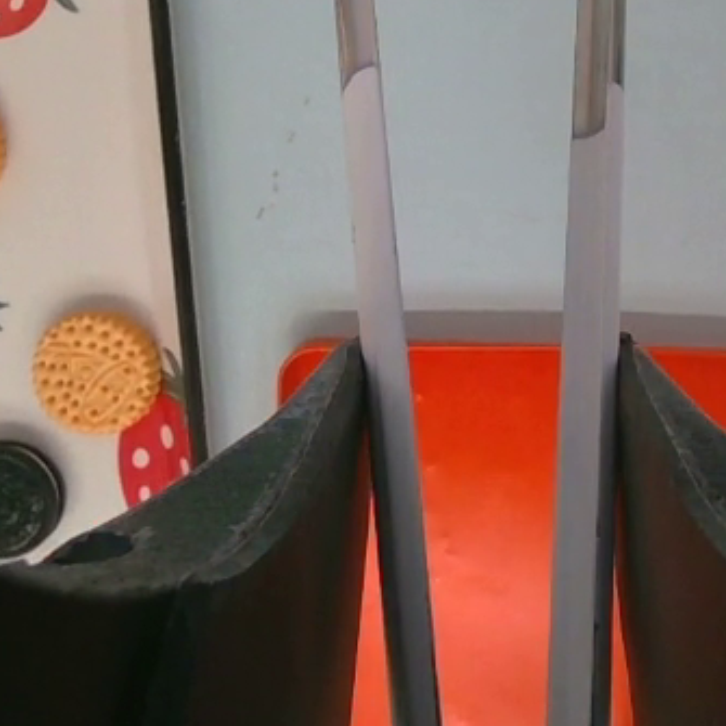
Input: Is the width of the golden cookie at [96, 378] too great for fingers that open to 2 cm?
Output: Yes.
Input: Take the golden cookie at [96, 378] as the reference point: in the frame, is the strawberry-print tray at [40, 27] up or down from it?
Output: Up.
